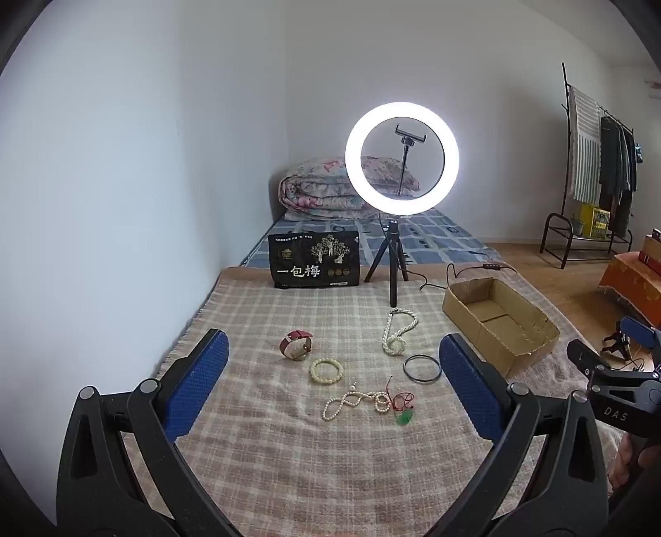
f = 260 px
- Which side of the image, right or left, is nearer to the cardboard box at (510,332)?
= right
- In a largest-first ranking, would it be wrong to place the red-strapped watch behind the black snack bag at (306,258)?
= no
